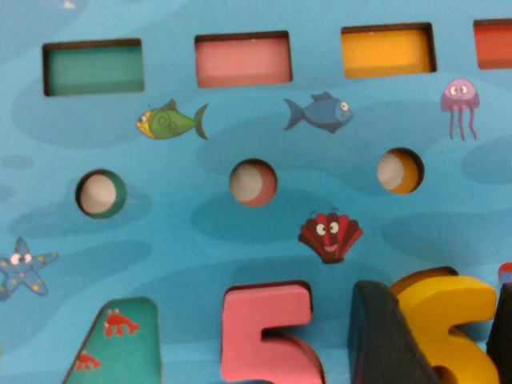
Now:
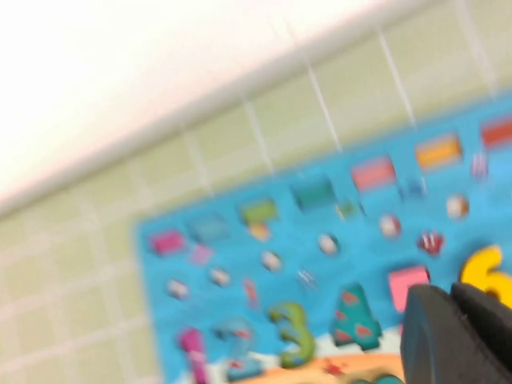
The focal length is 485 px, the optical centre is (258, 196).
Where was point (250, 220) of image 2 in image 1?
out of view
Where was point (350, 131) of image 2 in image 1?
out of view
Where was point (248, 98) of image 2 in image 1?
out of view
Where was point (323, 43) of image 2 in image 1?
out of view
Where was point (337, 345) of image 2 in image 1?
out of view
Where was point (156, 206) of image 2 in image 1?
out of view
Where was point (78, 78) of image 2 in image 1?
out of view
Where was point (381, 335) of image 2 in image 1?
out of view
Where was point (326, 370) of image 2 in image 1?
out of view
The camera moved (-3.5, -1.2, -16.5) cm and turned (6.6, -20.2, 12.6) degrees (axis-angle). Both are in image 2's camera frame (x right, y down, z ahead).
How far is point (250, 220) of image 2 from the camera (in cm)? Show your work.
Same point in image 1: out of view, so can't triangulate
Depth: about 33.6 cm
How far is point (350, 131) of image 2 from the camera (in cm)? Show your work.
Same point in image 1: out of view, so can't triangulate
Depth: about 32.4 cm
